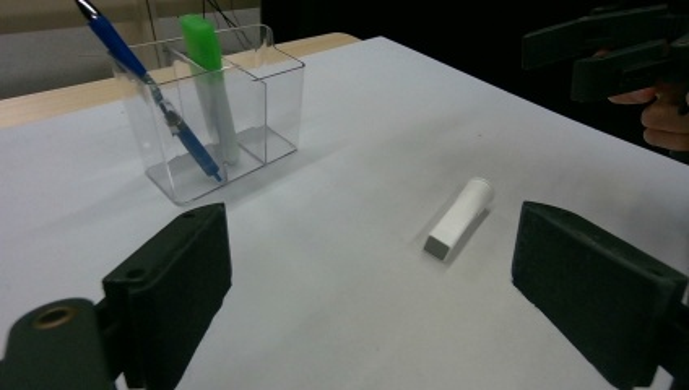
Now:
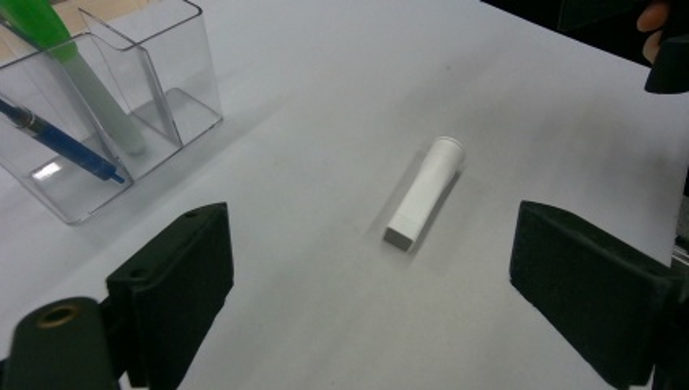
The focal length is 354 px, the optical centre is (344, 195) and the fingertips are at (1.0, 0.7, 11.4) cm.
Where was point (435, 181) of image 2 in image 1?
[468, 208]
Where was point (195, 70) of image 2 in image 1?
[288, 111]
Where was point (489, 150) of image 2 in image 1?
[515, 197]
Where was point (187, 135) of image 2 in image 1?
[270, 157]
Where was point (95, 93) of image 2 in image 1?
[223, 110]
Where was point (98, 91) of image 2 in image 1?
[225, 110]
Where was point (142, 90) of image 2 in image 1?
[251, 117]
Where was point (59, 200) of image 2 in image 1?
[174, 187]
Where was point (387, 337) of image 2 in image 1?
[425, 322]
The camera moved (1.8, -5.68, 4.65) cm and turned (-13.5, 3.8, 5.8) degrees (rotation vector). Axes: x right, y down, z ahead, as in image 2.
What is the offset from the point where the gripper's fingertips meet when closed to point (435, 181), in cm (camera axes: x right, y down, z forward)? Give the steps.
Same point in image 1: (468, 208)
Lens distortion: small
Without the rotation = (468, 208) rotated by (13.5, -3.8, -5.8) degrees = (441, 113)
Shift in y = 113 - 181 = -68 px
Pixels from centre = 113 - 195 = -82 px
Depth = (focal length × move down - pixels from centre × move ahead) / shift = (354 × (-5.68) - (-82) × 4.65) / (-68) = (-2010.72 - (-381.3)) / (-68) = -1629.42 / (-68) = 24.0 cm
Right of the camera = (x - centre x) × depth / focal length = (435 - 344) × 24.0 / 354 = 6.2 cm
Down from the camera = (y - centre y) × depth / focal length = (181 - 195) × 24.0 / 354 = -0.9 cm
Offset = (right, down, depth) - fingertips = (6.2, -0.9, 24.0) - (1.0, 0.7, 11.4) = (5.2, -1.6, 12.6) cm
Would the fingertips close on that exact spot? no
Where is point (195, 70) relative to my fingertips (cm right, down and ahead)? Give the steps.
Same point in image 1: (288, 111)
Lens distortion: small
Without the rotation = (288, 111) rotated by (13.5, -3.8, -5.8) degrees = (244, 22)
Shift in x = 244 - 195 = 49 px
Pixels from centre = 244 - 344 = -100 px
Depth = (focal length × move right - pixels from centre × move ahead) / shift = (354 × 1.8 - (-100) × 4.65) / 49 = (637.2 - (-465)) / 49 = 1102.2 / 49 = 22.5 cm
Right of the camera = (x - centre x) × depth / focal length = (195 - 344) × 22.5 / 354 = -9.5 cm
Down from the camera = (y - centre y) × depth / focal length = (70 - 195) × 22.5 / 354 = -7.9 cm
Offset = (right, down, depth) - fingertips = (-9.5, -7.9, 22.5) - (1.0, 0.7, 11.4) = (-10.5, -8.6, 11.1) cm
Would the fingertips close on that exact spot? no
